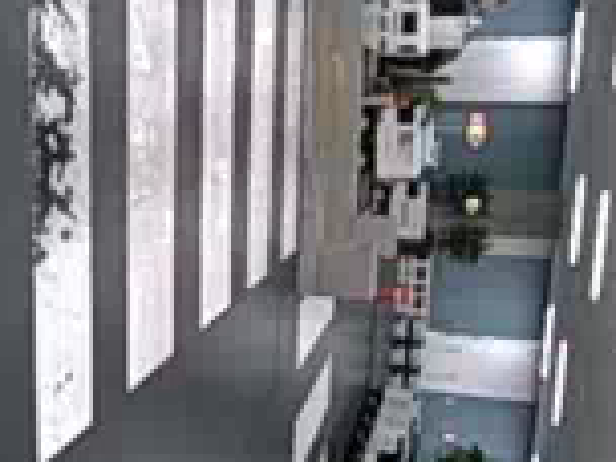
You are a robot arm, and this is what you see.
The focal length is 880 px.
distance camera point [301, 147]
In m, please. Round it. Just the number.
6.5

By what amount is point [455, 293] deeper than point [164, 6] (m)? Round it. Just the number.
11.7

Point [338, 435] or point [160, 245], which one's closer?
point [160, 245]

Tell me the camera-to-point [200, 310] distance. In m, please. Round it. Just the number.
4.1

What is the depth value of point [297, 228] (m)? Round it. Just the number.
6.6

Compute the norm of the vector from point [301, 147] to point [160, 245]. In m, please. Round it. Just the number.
3.1

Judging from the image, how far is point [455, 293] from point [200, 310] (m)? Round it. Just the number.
11.3

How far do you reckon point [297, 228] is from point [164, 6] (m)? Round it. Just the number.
3.4

